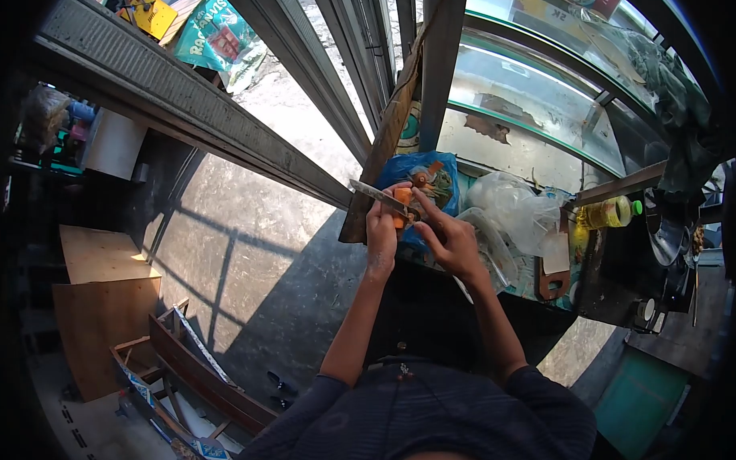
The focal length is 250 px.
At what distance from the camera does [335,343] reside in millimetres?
348

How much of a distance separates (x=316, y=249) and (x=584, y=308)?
1.422 meters

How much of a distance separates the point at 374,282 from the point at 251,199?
151.7 centimetres

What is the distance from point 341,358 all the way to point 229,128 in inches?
13.27

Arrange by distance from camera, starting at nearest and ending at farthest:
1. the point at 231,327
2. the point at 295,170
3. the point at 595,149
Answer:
1. the point at 295,170
2. the point at 595,149
3. the point at 231,327

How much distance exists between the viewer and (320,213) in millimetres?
1518

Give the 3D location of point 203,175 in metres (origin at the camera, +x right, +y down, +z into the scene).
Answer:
(-1.363, -0.446, 1.682)

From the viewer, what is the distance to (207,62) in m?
1.266

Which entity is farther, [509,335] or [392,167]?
[392,167]

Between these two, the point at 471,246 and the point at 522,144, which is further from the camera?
the point at 522,144

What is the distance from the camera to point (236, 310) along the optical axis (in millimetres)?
1611

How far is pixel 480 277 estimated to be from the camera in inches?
13.08

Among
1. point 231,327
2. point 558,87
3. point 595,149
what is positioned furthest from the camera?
point 231,327

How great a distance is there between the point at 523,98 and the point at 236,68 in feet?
7.524

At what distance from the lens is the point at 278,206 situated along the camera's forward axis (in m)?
1.560

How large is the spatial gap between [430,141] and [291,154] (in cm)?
35.4

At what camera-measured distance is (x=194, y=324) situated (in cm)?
171.1

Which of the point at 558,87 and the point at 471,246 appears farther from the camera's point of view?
the point at 558,87

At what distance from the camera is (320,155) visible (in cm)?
152.9

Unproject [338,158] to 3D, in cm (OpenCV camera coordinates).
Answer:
(-18.3, -44.9, 150.1)

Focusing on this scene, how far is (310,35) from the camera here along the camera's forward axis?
18.9 centimetres

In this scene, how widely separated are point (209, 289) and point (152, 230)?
1.136m

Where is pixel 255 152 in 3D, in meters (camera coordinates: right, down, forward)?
(-0.086, -0.059, 0.168)
